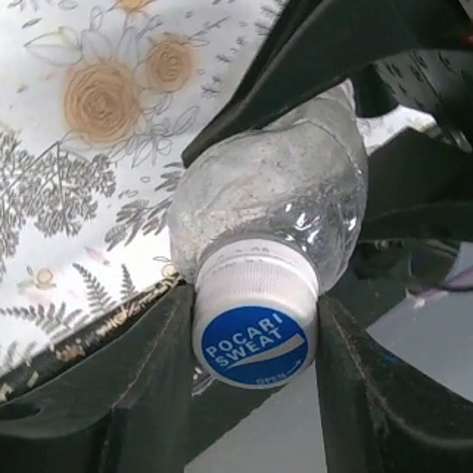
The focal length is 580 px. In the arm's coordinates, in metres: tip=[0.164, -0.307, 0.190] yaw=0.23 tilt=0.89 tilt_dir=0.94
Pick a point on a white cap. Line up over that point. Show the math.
White cap: at (255, 285)
Where the gripper would land: (8, 185)
Gap right in the picture ≈ -0.011 m (measured parallel to the ground, though from here the point appears right of the landing spot)
Gap up in the picture ≈ 0.014 m (measured parallel to the ground, though from here the point appears below the landing spot)
Picture right, in the arm's axes = (cos(yaw), sin(yaw)) = (cos(0.23), sin(0.23)) = (0.974, 0.228)
Picture up, in the arm's axes = (-sin(yaw), cos(yaw)) = (-0.228, 0.974)
Move = gap right × picture right + gap up × picture up = -0.011 × (0.974, 0.228) + 0.014 × (-0.228, 0.974) = (-0.014, 0.011) m
Target = tip + move = (0.164, -0.307) + (-0.014, 0.011) = (0.150, -0.296) m
Length of the move = √((-0.014)² + 0.011²) = 0.018 m
Lined up already (within 0.02 m)? 0.018 < 0.02, so yes
